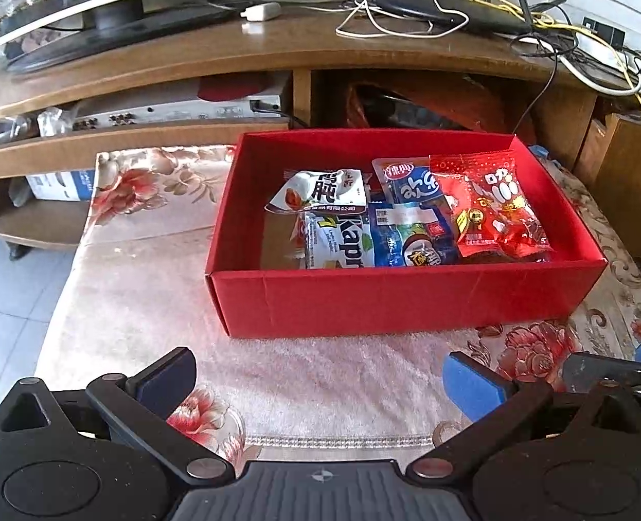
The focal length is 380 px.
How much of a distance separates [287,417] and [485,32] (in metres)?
0.554

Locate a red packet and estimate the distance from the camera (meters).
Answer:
(498, 208), 0.254 meters

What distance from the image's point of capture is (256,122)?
0.399 m

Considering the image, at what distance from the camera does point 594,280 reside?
238 mm

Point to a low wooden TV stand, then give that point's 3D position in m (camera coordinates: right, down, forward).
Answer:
[220,58], at (-0.103, -0.209, 0.351)

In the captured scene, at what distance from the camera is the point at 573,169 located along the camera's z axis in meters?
0.516

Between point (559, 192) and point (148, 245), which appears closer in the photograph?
point (559, 192)

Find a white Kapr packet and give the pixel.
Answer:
(334, 241)

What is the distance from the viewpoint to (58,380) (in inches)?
9.26

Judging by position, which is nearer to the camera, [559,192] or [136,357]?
[136,357]

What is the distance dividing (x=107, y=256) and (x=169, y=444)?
1.030ft

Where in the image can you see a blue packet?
(408, 228)

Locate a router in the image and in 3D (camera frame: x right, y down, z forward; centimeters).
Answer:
(452, 12), at (17.7, -33.5, 41.9)

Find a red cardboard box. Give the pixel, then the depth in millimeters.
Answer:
[390,300], 240 millimeters

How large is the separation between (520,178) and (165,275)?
1.140 feet

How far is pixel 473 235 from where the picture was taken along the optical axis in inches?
9.54

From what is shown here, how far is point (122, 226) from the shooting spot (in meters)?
0.355

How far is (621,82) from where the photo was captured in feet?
1.269

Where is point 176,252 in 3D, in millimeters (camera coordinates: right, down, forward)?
(-129, -7, 330)

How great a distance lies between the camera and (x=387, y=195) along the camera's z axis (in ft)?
1.070

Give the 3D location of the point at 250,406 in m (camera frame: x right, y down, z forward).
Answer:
(-0.045, 0.094, 0.234)

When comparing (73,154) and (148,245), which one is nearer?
(148,245)

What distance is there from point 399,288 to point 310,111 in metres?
0.289
